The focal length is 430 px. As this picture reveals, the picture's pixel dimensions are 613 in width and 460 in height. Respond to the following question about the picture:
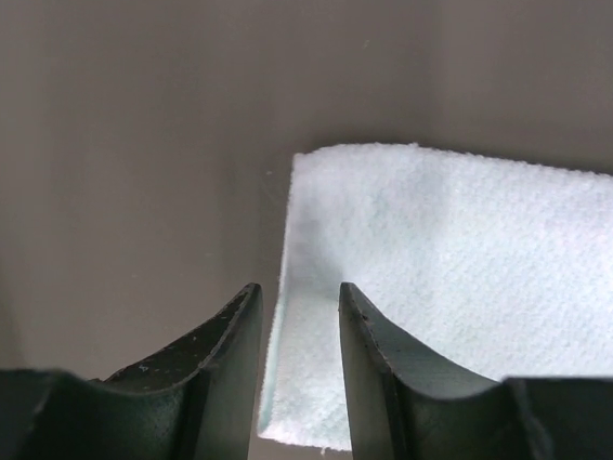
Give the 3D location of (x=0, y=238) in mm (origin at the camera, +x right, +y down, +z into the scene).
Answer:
(-131, 4, 180)

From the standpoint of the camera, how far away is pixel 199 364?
0.08m

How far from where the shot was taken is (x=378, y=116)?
0.17 m

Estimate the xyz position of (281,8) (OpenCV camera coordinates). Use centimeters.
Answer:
(-0.9, -8.3, 15.9)

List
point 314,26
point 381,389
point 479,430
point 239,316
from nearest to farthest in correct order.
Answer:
1. point 479,430
2. point 381,389
3. point 239,316
4. point 314,26

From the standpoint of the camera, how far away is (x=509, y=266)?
0.570ft

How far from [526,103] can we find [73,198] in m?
0.19

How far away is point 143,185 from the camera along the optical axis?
174 mm

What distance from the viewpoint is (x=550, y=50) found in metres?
0.16

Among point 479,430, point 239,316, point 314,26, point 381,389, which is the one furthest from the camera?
point 314,26

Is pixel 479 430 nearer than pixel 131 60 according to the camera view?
Yes

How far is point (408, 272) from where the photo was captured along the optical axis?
17.4 centimetres

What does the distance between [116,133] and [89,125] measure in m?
0.01

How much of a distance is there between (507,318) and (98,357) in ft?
0.60

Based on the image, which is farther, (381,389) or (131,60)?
(131,60)

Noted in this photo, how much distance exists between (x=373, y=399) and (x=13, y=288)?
7.00 inches

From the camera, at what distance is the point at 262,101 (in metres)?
0.17

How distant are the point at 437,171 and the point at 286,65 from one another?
0.07 meters

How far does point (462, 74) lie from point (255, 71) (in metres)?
0.08

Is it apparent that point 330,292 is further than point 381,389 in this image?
Yes

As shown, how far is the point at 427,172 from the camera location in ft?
0.54

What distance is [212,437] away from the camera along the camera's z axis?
0.07 m

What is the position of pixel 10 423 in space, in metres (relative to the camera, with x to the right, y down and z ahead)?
(-0.022, 0.014, 0.031)
